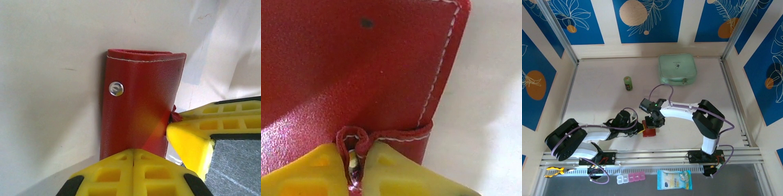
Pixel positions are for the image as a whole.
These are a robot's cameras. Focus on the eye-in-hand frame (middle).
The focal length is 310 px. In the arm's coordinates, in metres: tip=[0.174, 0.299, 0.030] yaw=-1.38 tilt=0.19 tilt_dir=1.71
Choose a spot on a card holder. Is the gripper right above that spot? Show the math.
Card holder: pixel (313, 53)
Going straight down, the gripper lands at: (364, 126)
Error right in the picture ≈ -0.013 m
Error up in the picture ≈ 0.035 m
Picture right, in the arm's axes = (cos(yaw), sin(yaw)) = (cos(-1.38), sin(-1.38)) = (0.190, -0.982)
Picture up, in the arm's axes = (-sin(yaw), cos(yaw)) = (0.982, 0.190)
Move = error right · picture right + error up · picture up = -0.013 · (0.190, -0.982) + 0.035 · (0.982, 0.190) = (0.032, 0.019) m
Goal = tip + move = (0.174, 0.299) + (0.032, 0.019) = (0.206, 0.318) m
Distance to move = √(0.032² + 0.019²) = 0.037 m
Lined up (within 0.02 m)? 0.037 ≥ 0.02, so no
